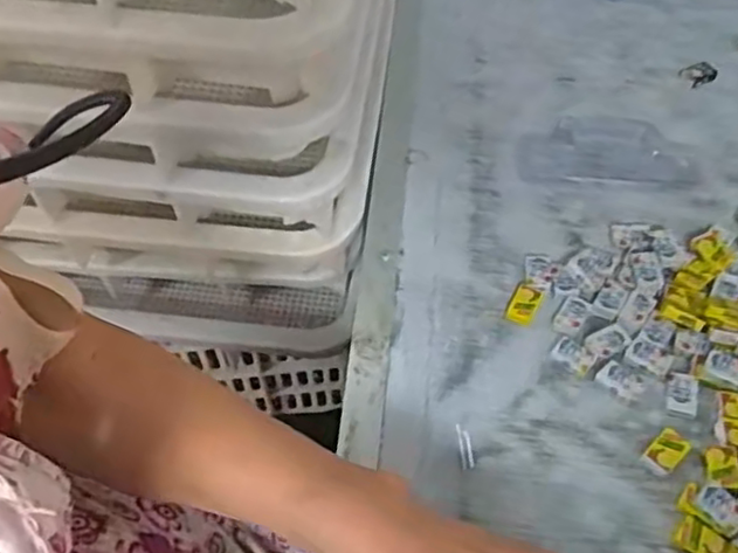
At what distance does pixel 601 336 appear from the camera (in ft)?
1.562

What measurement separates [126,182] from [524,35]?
1.256 feet

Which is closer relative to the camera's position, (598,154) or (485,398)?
(485,398)

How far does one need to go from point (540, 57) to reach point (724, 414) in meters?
0.346

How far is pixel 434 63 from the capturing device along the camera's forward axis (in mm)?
650

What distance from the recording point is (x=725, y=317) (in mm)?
473

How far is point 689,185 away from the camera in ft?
1.834

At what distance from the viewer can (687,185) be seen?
55.9 centimetres

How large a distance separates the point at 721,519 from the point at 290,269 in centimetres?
33.7

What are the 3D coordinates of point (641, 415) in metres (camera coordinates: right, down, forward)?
(0.163, 0.083, 0.451)

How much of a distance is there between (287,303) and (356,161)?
19.8cm

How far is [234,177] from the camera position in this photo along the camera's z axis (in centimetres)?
48.5

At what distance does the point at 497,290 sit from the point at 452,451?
0.120 m

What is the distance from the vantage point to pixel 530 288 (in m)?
0.499

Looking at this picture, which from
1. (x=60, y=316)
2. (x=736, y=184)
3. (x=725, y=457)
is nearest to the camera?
(x=60, y=316)

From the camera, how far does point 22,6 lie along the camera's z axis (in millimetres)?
379

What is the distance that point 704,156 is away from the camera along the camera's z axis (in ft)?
1.884

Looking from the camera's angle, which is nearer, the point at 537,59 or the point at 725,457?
the point at 725,457

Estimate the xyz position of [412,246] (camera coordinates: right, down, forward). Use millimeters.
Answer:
(30, -21, 529)

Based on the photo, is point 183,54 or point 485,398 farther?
point 485,398

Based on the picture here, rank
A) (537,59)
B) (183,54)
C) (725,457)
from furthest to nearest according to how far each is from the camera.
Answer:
(537,59) > (725,457) > (183,54)

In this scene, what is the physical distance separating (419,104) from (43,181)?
0.984ft

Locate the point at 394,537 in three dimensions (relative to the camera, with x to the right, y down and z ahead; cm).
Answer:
(1.1, 11.2, 32.2)
